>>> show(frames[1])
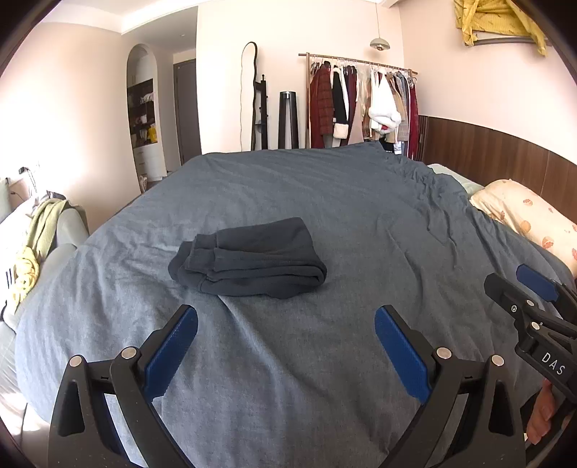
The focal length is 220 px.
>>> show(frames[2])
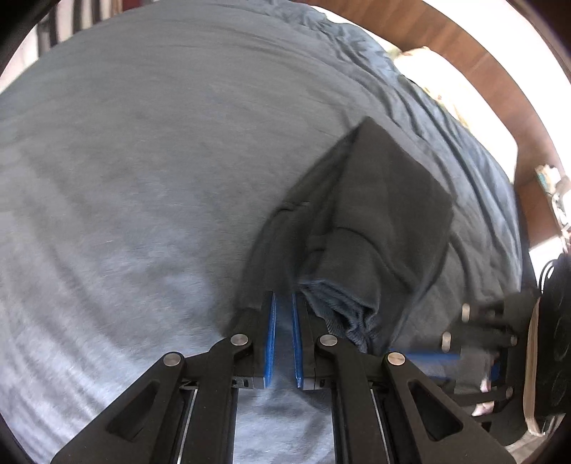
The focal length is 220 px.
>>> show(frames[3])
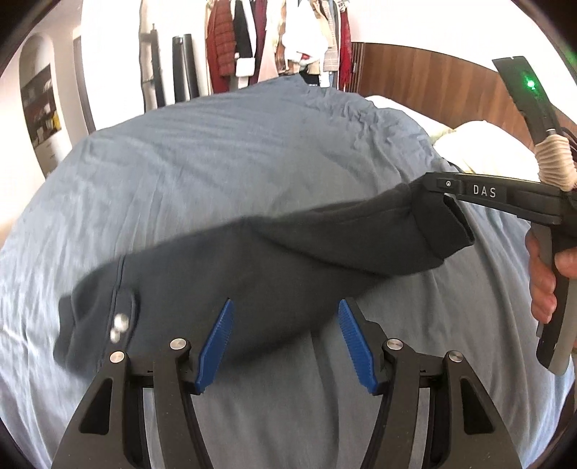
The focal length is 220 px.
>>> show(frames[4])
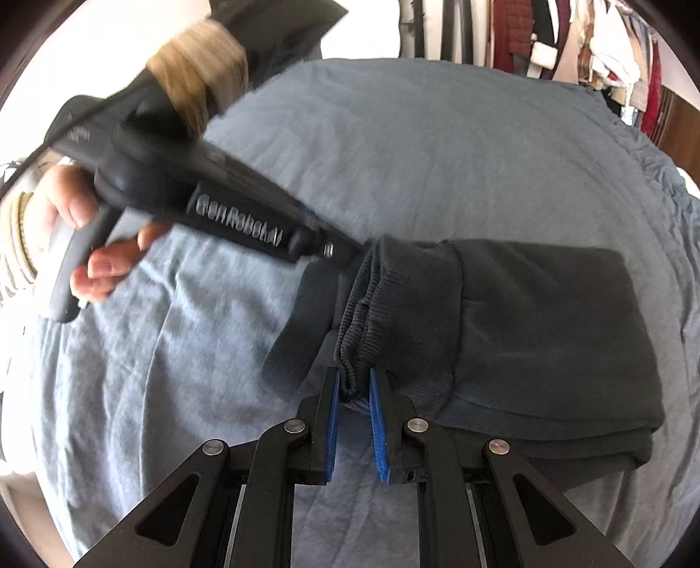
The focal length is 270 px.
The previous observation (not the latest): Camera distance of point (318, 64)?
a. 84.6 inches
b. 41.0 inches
b
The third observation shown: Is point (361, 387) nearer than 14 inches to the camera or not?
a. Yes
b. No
a
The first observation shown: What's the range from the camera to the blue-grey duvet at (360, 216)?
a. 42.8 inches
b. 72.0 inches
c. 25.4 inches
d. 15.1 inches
c
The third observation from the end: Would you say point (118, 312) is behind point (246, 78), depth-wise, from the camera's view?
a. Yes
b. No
b
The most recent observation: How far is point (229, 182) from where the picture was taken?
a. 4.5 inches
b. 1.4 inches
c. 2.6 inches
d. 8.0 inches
c
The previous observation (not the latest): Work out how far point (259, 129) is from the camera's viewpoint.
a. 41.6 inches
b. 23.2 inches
b
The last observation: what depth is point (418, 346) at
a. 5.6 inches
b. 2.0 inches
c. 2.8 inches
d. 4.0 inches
a
